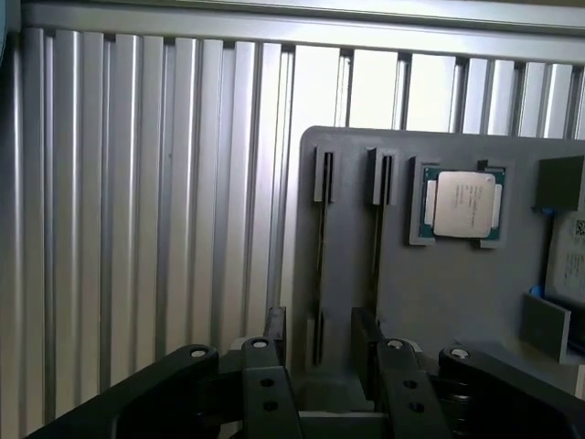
The z-distance from the camera to the processor at [466, 202] is 23.0 cm.
The camera sees pixel [107, 116] at a depth of 24.6 cm.
A straight line from the grey fixture at [456, 292] to the ram at [320, 266] would be 9.7 cm long.
From the lens, the grey fixture at [456, 292] is about 24.9 cm away.
The range from the camera to the ram at [320, 266] is 24.6 cm.
